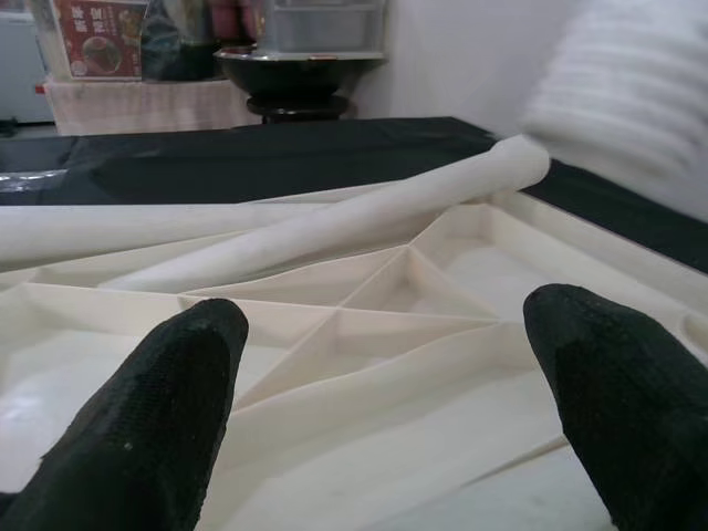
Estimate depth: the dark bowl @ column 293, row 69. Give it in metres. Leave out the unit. 0.996
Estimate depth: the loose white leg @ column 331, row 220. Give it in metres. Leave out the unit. 0.347
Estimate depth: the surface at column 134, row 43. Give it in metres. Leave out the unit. 1.138
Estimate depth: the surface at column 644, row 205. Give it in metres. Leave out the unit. 0.556
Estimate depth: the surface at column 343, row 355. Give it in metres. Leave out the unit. 0.251
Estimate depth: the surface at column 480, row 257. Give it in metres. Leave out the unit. 0.382
